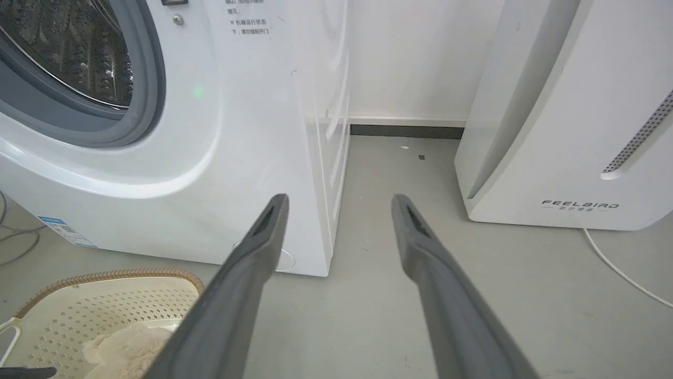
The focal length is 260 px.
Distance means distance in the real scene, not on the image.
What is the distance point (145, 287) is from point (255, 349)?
0.211 metres

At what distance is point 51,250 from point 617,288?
1267 mm

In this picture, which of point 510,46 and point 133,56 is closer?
point 133,56

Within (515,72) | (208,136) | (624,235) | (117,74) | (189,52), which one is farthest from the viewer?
(624,235)

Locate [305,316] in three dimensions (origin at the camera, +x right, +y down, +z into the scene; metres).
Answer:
(-0.056, 0.243, 0.484)

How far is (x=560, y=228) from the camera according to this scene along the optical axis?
0.572 meters

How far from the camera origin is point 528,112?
1.358ft

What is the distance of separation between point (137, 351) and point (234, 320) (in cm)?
36.3

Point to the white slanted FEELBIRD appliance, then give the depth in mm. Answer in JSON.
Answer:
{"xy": [567, 131], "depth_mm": 379}

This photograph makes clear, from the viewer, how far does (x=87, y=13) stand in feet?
1.390

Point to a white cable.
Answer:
(635, 284)

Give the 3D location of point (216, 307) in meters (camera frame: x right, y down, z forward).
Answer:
(-0.029, 0.029, 0.062)

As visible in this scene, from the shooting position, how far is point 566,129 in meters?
0.377

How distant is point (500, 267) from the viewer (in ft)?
1.725

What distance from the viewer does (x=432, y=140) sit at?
0.829 metres

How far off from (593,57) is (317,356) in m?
0.584

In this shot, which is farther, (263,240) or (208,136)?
(208,136)

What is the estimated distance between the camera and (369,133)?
86.6 cm

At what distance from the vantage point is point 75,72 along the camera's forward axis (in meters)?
0.410
